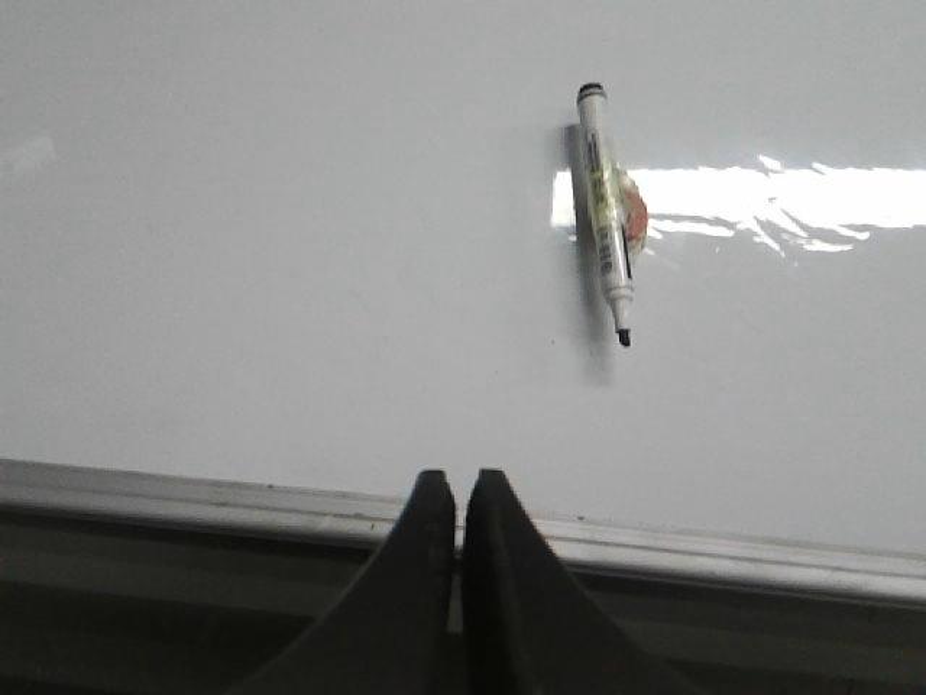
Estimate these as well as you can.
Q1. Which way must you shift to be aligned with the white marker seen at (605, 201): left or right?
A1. Right

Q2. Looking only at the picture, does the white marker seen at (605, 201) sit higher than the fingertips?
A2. Yes

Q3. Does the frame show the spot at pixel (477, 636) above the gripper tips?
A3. No

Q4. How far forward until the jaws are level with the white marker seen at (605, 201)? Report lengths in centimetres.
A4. Roughly 24.1cm

